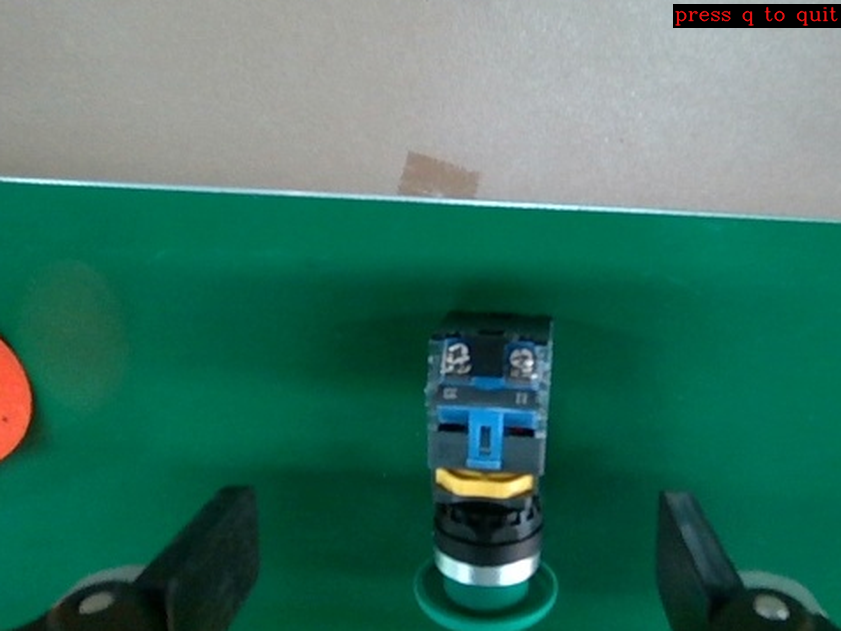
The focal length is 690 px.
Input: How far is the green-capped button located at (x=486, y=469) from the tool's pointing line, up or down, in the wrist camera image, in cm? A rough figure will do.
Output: To bring the jaws onto the green-capped button located at (x=486, y=469) vertically in the wrist view, the gripper should travel 1 cm up.
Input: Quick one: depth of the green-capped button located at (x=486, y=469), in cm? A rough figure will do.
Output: The range from the camera to the green-capped button located at (x=486, y=469) is 16 cm.
